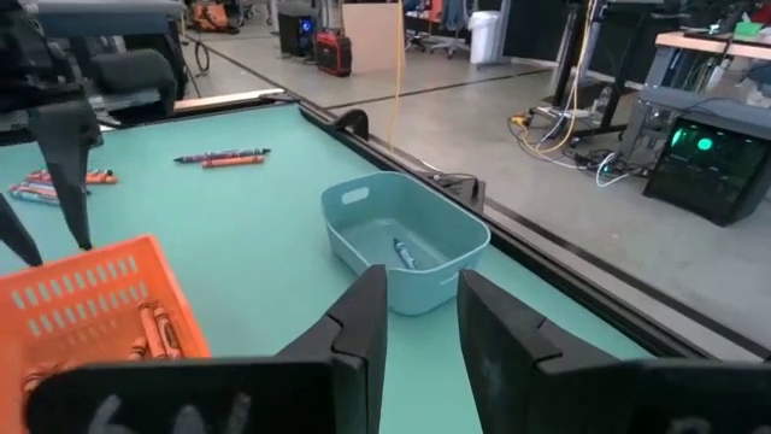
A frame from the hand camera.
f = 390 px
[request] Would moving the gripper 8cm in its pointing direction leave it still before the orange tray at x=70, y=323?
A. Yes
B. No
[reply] A
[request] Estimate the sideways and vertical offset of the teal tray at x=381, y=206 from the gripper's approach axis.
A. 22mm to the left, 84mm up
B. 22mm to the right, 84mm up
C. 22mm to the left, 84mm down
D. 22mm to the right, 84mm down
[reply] C
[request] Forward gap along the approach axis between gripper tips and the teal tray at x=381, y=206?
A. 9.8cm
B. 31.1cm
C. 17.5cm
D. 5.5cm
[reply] B
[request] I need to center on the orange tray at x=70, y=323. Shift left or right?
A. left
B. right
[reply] A
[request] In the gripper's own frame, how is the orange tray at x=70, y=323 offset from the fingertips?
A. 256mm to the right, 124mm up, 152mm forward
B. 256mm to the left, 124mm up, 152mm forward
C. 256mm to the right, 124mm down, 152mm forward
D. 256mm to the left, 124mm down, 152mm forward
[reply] D
